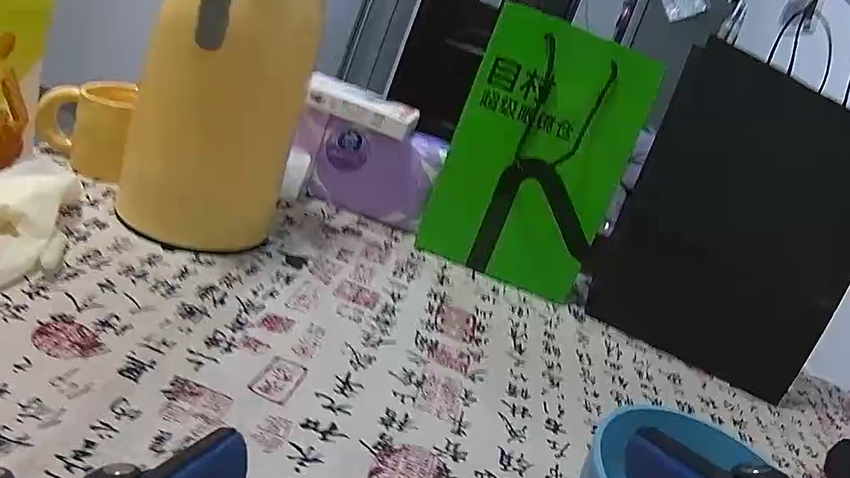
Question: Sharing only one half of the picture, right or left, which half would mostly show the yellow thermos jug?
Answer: Left

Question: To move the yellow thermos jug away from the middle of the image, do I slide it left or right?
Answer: Left

